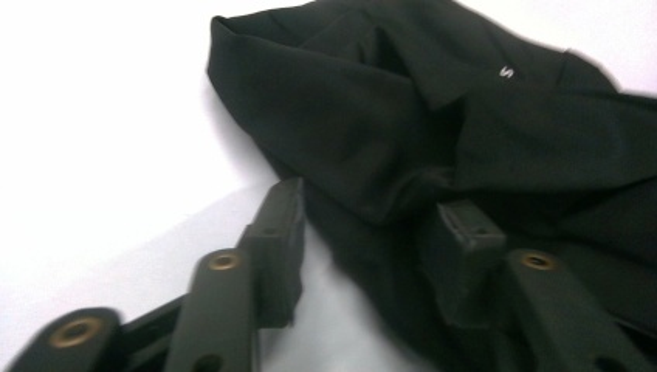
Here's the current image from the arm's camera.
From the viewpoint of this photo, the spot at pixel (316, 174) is 4 in away.
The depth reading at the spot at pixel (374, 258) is 3 in.
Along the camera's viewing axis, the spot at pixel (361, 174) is 4 in out.
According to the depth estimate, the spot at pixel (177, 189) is 4 in from the camera.
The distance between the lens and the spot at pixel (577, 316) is 2 in.
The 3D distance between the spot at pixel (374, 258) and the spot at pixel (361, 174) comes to 1 in.
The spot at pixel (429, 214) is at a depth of 3 in.
